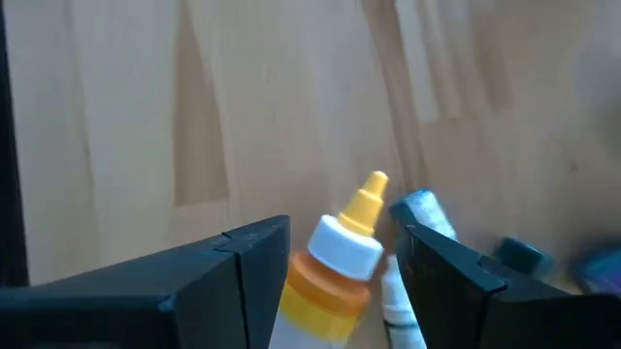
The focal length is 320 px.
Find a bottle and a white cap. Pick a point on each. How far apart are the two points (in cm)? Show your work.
Bottle: pixel (326, 292), depth ≈ 11.2 cm
White cap: pixel (347, 251), depth ≈ 11.4 cm
Gap in the image plane ≈ 1.6 cm
Depth gap = 11.4 - 11.2 = 0.2 cm
Straight-line distance = √(gap in the image plane² + depth gap²) = √(1.6² + 0.2²) = 1.6 cm
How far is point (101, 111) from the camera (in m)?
0.175
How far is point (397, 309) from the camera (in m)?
0.122
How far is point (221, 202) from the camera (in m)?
0.158
